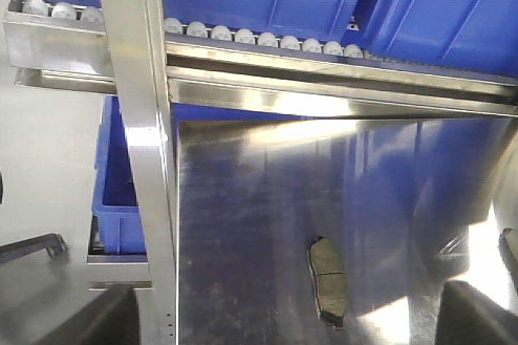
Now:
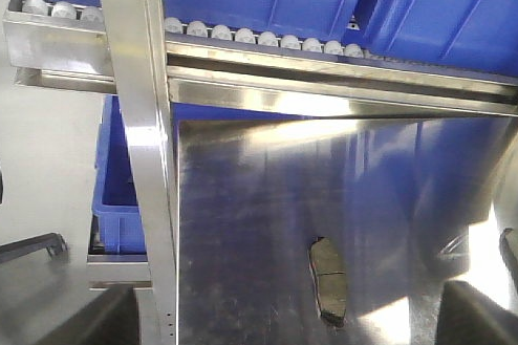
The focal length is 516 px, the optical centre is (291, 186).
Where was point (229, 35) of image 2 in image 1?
[228, 35]
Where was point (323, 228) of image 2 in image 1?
[323, 228]
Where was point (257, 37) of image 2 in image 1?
[257, 37]
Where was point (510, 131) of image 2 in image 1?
[509, 131]
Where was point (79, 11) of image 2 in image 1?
[79, 11]
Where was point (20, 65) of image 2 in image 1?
[20, 66]
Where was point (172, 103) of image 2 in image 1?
[172, 103]
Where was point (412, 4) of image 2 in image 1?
[411, 5]
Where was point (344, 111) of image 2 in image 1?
[343, 111]
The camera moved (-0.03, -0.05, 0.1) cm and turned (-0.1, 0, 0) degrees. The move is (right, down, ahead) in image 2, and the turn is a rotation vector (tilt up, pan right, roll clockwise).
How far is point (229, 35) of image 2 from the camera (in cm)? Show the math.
In image 1: (228, 35)
Lens distortion: small
Corrected for the turn = (228, 35) rotated by (0.1, 0, 0) degrees = (228, 34)
Shift in x = 228 - 229 = -1 px, too small to triangulate
Depth: about 77.0 cm
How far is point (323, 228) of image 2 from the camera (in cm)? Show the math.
In image 1: (323, 228)
Lens distortion: small
Corrected for the turn = (323, 228) rotated by (0.1, 0, 0) degrees = (323, 227)
Shift in y = 227 - 228 = -1 px, too small to triangulate
Depth: about 62.7 cm
